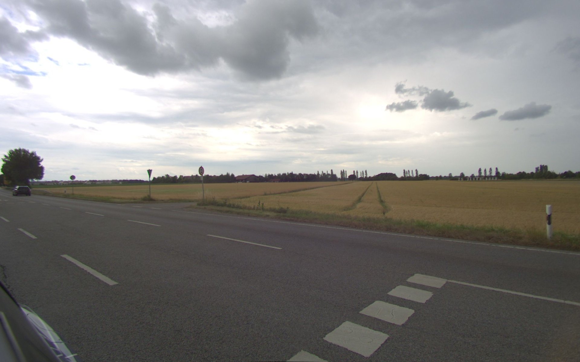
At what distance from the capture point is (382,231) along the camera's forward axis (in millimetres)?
9619

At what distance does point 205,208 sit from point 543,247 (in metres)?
16.4

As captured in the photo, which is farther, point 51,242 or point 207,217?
point 207,217

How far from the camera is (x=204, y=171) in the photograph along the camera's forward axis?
20.8 m

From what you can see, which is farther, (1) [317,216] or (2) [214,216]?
(2) [214,216]

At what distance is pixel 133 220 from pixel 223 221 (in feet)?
13.2

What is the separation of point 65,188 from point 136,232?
38549mm

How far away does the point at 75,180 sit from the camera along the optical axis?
133 ft

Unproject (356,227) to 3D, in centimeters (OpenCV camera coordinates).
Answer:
(249, 165, 1067)

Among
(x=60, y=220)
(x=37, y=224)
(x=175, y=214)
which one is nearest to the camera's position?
(x=37, y=224)

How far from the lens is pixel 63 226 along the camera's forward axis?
36.2 ft

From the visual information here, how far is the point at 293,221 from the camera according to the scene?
12.9 metres

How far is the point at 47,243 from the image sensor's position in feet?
25.1

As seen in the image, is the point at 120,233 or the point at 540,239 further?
the point at 120,233

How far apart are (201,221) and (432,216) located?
10.6 m

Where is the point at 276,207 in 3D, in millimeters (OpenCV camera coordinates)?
(-584, 1709, 19012)

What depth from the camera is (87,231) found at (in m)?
9.62

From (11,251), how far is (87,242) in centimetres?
145

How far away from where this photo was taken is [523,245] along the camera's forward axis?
23.7 feet

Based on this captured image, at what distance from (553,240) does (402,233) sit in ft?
11.4

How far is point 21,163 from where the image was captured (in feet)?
262

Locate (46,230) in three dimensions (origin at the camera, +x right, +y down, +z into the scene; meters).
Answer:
(-7.80, 1.62, 9.81)

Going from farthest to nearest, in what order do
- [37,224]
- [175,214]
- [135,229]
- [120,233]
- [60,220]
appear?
[175,214] → [60,220] → [37,224] → [135,229] → [120,233]
